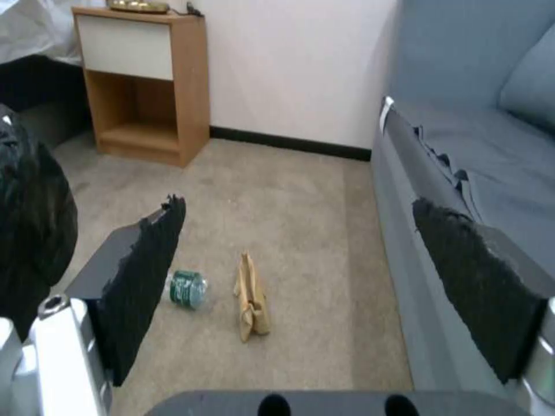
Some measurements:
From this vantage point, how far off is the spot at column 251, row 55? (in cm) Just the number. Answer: 132.5
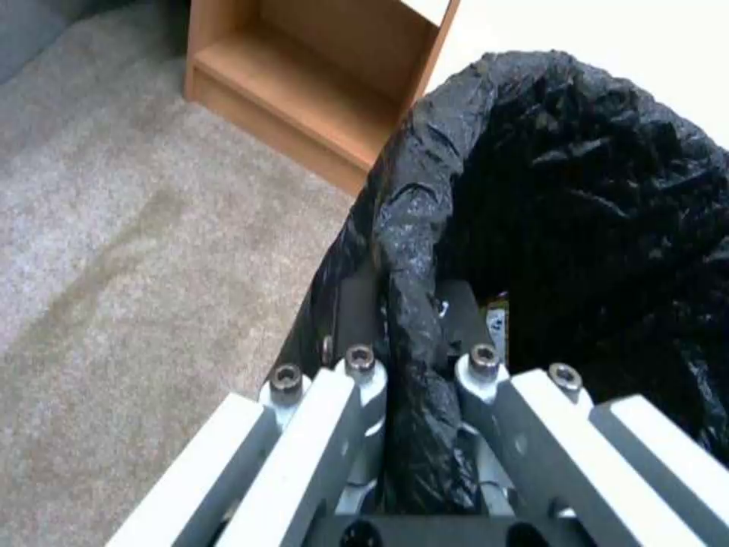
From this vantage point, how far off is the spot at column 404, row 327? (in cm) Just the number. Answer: 9.7
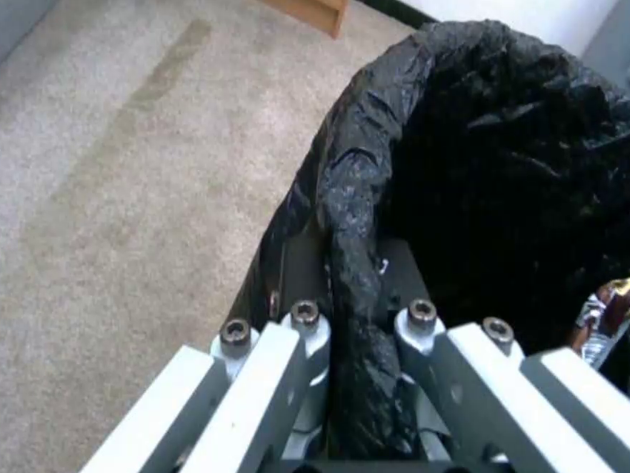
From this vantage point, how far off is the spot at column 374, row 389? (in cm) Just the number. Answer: 7.5
